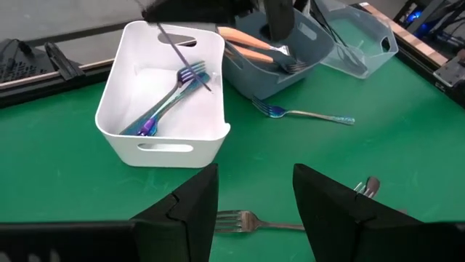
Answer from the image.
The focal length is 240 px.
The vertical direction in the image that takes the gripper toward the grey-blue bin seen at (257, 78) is up.
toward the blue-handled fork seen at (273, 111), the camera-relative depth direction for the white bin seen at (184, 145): farther
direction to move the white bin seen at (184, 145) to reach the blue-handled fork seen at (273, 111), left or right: right
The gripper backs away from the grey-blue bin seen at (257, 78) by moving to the left.
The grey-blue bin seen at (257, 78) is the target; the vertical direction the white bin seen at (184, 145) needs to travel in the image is up.
